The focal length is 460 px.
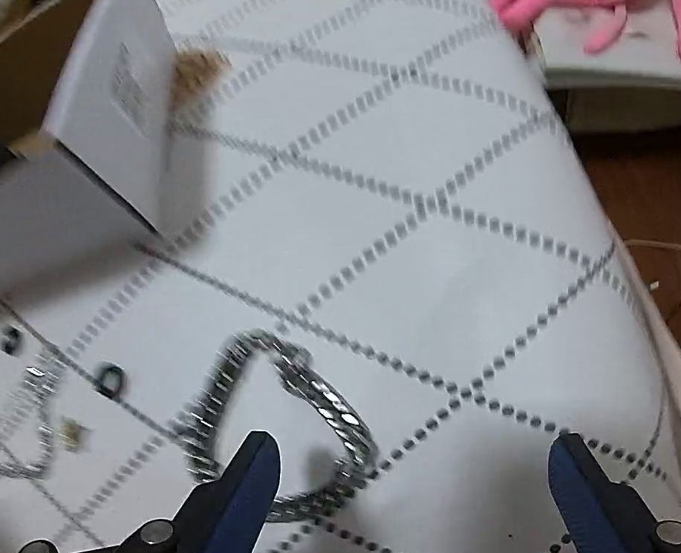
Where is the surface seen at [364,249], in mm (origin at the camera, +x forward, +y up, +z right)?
(158, 9, 8)

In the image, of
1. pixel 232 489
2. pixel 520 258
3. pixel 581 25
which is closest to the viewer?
pixel 232 489

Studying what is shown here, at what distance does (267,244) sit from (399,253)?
0.05 metres

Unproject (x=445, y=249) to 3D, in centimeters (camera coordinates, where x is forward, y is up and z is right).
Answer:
(15.2, 0.9, 3.5)

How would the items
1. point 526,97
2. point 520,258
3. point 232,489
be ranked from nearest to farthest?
1. point 232,489
2. point 520,258
3. point 526,97

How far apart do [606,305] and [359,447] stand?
0.09 metres

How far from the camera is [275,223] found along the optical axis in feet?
0.55

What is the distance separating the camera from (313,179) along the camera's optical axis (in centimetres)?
17.2

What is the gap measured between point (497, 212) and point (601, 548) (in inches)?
4.52

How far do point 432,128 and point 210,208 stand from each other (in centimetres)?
9.2

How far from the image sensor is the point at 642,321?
0.450ft

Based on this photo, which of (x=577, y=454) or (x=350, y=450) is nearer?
(x=577, y=454)

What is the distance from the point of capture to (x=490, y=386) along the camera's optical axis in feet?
0.44

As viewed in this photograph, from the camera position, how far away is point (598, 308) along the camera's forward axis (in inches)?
5.24

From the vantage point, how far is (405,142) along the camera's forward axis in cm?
17.0

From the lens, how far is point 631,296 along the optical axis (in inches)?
5.43

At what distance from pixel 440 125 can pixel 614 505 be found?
0.15 meters

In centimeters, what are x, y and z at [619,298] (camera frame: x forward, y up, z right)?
(13.4, -0.6, 9.4)

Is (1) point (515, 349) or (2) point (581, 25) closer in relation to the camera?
(1) point (515, 349)

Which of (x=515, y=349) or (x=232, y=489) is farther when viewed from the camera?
(x=515, y=349)

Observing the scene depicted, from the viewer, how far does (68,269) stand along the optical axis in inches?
7.21

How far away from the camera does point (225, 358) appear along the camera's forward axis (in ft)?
0.51

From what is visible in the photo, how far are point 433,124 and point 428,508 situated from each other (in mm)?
139
